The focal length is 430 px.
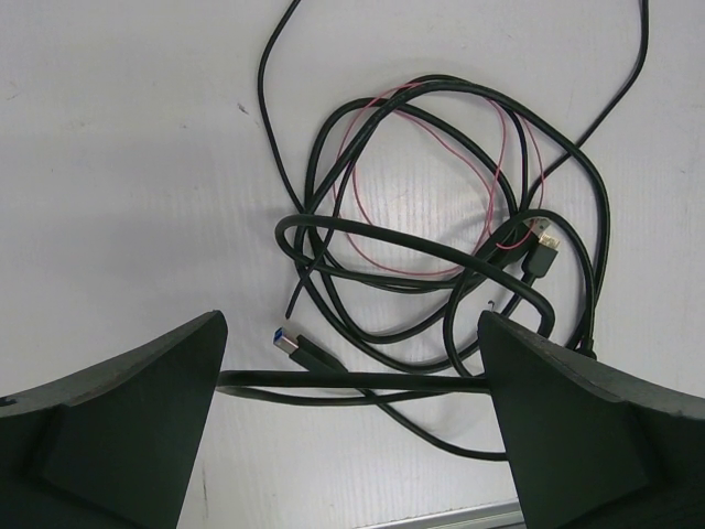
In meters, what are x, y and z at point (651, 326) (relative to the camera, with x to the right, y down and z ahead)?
(0.223, 0.037, 0.301)

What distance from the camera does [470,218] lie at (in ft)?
0.894

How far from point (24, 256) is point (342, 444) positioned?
219 millimetres

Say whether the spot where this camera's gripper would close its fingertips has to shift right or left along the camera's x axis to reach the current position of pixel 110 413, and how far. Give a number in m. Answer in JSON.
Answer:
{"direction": "left", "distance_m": 0.042}

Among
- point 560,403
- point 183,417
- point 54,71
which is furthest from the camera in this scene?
point 54,71

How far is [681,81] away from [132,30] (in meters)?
0.342

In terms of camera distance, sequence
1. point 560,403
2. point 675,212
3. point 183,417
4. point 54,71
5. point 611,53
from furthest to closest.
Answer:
point 675,212 → point 611,53 → point 54,71 → point 183,417 → point 560,403

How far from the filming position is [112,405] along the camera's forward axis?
84mm

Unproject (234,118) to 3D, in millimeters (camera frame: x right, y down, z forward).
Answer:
(-60, -88, 245)

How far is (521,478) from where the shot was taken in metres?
0.111

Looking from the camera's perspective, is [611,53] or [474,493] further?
[474,493]

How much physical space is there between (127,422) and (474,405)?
0.252m

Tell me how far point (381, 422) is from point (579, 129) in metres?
0.232

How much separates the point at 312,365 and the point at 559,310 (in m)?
0.171

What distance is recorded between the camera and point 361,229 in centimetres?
26.1

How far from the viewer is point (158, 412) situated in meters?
0.102

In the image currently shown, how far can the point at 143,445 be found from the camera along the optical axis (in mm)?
95

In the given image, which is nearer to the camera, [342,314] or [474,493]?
[342,314]

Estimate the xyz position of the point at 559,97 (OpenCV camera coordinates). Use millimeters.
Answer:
(139, -112, 268)

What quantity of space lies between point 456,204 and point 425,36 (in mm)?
101

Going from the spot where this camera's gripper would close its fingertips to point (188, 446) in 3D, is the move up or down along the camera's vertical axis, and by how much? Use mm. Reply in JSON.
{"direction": "down", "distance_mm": 31}

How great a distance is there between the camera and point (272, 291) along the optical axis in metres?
0.263

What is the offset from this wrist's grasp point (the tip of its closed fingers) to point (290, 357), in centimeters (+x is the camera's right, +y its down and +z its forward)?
(-2.9, 3.3, 11.2)

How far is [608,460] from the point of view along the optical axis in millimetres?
72

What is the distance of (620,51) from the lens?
0.269 meters

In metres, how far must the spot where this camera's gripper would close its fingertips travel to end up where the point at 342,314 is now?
0.119
